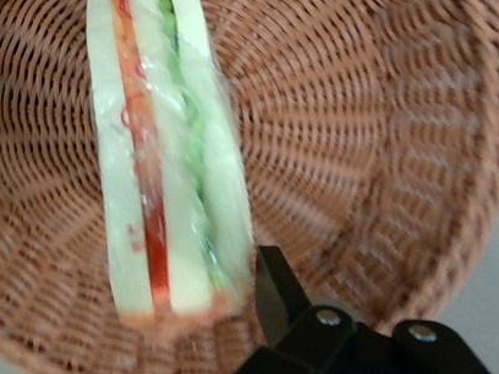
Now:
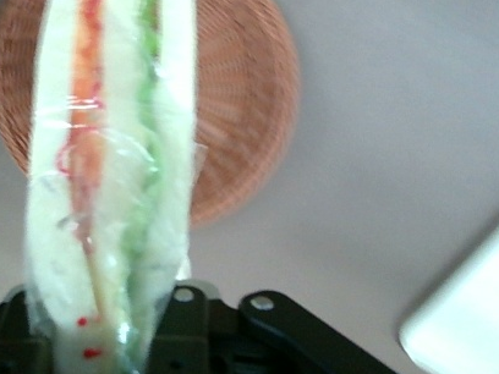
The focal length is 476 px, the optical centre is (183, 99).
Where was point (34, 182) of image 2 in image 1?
moved
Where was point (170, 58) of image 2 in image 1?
moved
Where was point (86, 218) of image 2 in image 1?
moved
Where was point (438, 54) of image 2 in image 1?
out of view
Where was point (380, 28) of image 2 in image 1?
out of view
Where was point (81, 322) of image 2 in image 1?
moved
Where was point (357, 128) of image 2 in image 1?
out of view
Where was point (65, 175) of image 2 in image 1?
moved
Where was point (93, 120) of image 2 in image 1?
moved
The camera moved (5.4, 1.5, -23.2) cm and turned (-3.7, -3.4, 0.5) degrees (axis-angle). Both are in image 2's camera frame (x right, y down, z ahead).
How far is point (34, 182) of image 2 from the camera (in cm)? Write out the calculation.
Same point in image 1: it moved, so can't triangulate
Depth by eye ≈ 11.4 cm
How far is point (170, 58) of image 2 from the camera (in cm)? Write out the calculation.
Same point in image 1: it moved, so can't triangulate
Depth by eye ≈ 13.6 cm
